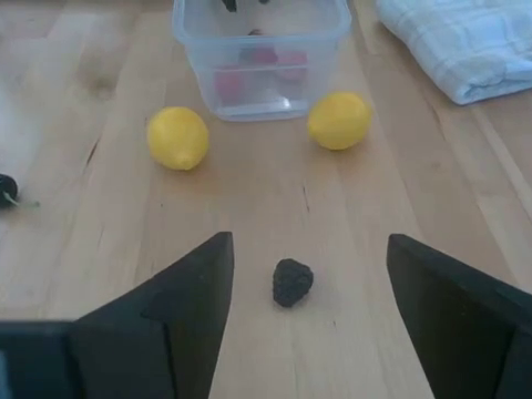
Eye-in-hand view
Along the camera's viewing axis, the dark berry is 8.2 inches out.
The real-world width of the dark berry is close to 0.9 inches.
The cloth sits 12.4 inches from the camera.
The tupperware is at a depth of 9.5 inches.
